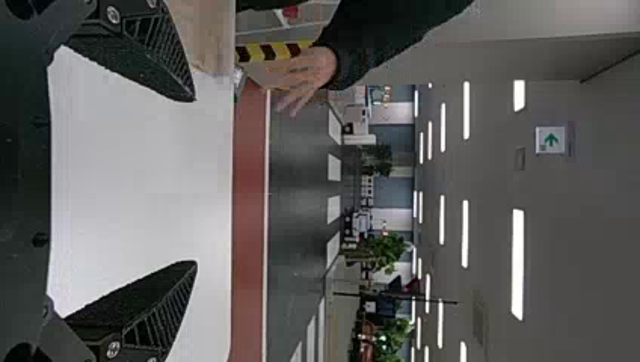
**Question:** Could you figure out which of point x=237, y=178 and point x=544, y=186 is farther away?
**Answer:** Point x=544, y=186.

**Question:** Check if point x=559, y=68 is closer to camera than point x=533, y=267.
**Answer:** Yes.

**Question:** Taking depth into account, what's the distance between point x=559, y=68 and point x=438, y=145?
**Answer:** Approx. 7.32 m.

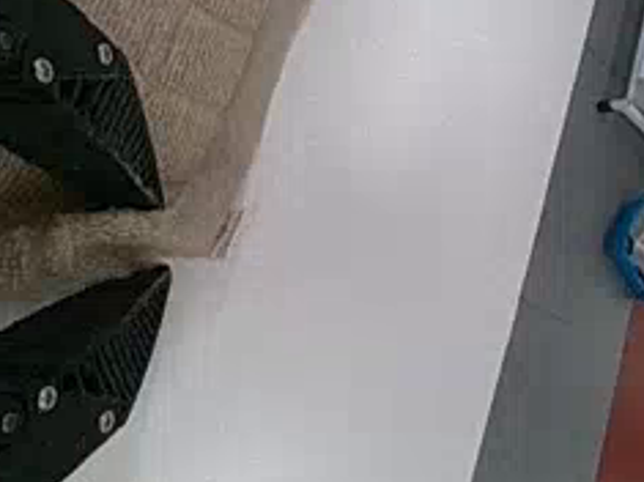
**Question:** Could you figure out which of point x=508, y=371 and point x=448, y=102 is farther away?
**Answer:** Point x=508, y=371.

**Question:** Check if point x=135, y=450 is closer to camera than point x=546, y=78.
**Answer:** Yes.

**Question:** Taking depth into account, what's the distance between point x=275, y=42 and point x=146, y=275?
**Answer:** Approx. 0.09 m.

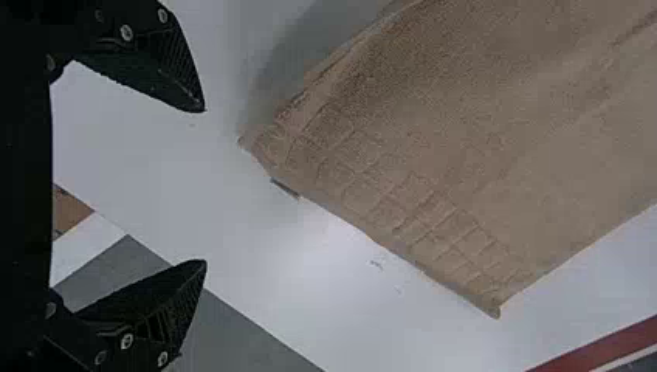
**Question:** Check if point x=259, y=296 is closer to camera than point x=473, y=90.
**Answer:** No.

**Question:** Taking depth into account, what's the distance between point x=473, y=90 and point x=228, y=107?
**Answer:** Approx. 0.18 m.

